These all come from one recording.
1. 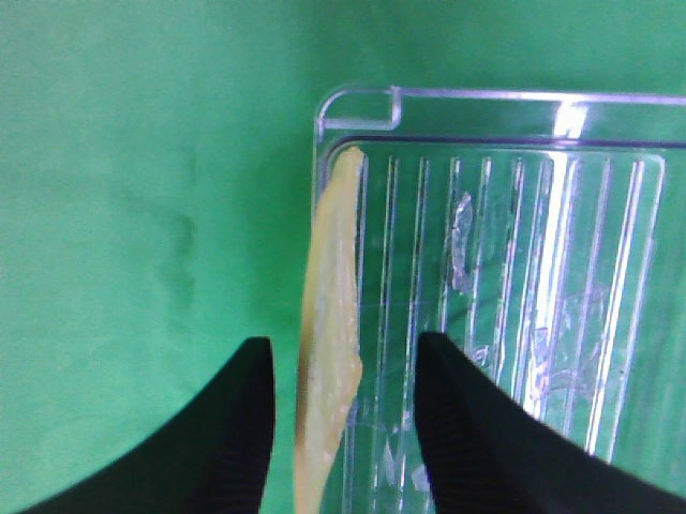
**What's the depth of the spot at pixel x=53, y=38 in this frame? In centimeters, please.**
17.0 cm

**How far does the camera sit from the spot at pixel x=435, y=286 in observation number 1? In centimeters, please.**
19.8 cm

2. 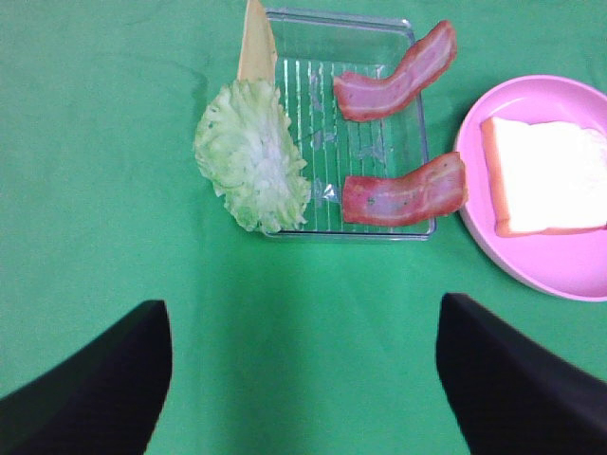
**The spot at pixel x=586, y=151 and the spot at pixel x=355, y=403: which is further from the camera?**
the spot at pixel x=586, y=151

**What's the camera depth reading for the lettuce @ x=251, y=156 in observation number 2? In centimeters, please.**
33.1 cm

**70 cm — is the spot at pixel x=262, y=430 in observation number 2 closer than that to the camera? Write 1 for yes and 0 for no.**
1

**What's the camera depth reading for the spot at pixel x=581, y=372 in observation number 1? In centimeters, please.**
21.1 cm

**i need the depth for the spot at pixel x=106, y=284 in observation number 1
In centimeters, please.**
19.0 cm

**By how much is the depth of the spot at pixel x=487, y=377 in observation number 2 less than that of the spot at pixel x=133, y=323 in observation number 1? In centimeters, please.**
10.0 cm

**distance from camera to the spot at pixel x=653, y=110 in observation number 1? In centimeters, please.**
18.7 cm

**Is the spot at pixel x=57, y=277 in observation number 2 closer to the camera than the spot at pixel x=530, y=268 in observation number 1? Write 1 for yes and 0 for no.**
0

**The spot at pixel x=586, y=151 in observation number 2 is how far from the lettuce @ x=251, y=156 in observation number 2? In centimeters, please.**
31.1 cm

